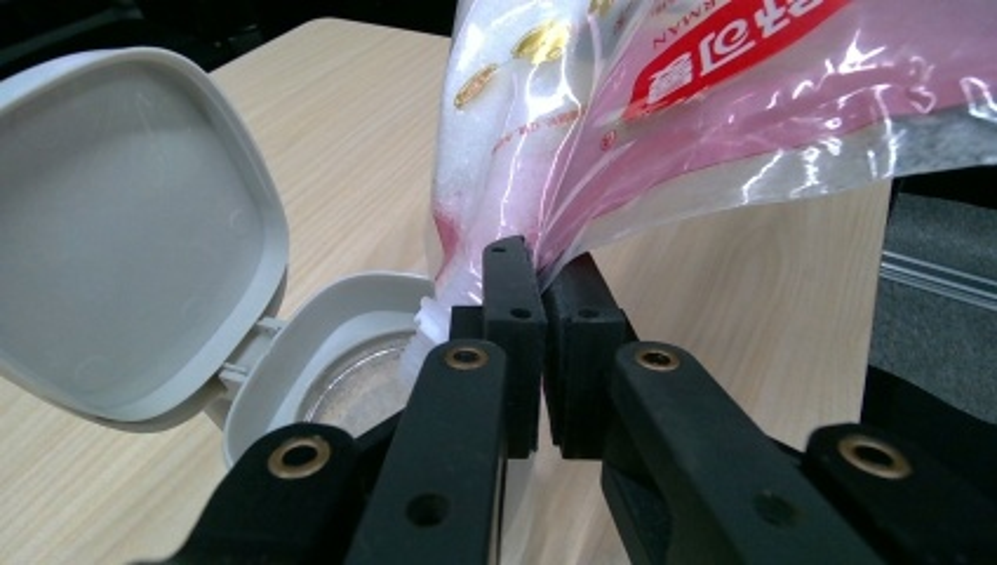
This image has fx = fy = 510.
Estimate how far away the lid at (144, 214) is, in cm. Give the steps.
Physical size ≈ 8.3 cm
Endpoints: (144, 50), (144, 417)
Size in pixels = 417 − 50 = 367 px
Distance from the camera = focal length × physical size ÷ size in pixels = 510 × 8.3 ÷ 367 = 11.5 cm
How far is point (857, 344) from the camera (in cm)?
25.1
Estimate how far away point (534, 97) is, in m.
0.14
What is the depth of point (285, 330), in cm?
14.6
